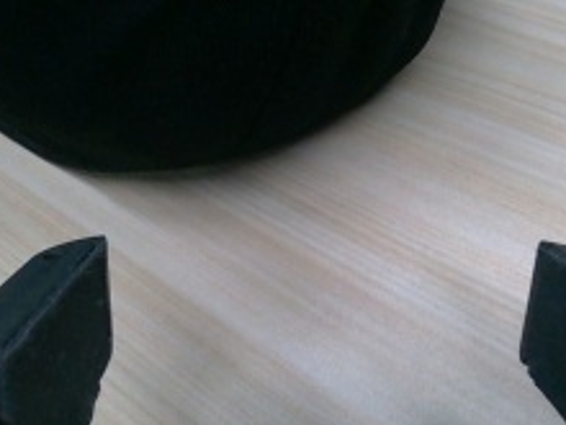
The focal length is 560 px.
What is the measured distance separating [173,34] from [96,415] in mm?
85

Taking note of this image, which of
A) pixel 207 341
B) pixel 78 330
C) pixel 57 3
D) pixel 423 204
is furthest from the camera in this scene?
pixel 423 204

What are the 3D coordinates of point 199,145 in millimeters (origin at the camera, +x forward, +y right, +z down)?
(146, -22, -17)

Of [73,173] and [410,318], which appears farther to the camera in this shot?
[73,173]

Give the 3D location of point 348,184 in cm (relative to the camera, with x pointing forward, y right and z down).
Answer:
(16.2, 1.9, -0.8)

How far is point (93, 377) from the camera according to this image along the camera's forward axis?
8.6 cm

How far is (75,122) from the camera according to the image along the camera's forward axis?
130mm

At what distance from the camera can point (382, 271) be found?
0.14 meters

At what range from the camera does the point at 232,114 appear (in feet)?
0.46

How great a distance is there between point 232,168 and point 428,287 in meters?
0.07

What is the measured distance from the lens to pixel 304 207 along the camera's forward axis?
0.16 metres

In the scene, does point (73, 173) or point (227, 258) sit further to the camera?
point (73, 173)

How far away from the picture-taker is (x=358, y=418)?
0.12 meters

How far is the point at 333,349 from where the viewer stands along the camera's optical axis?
0.13 m

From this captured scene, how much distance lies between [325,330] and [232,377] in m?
0.02

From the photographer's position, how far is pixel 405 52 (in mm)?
175

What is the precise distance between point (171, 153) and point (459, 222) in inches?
3.10

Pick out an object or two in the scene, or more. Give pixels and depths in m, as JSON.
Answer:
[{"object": "cap", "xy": [129, 34], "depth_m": 0.115}]
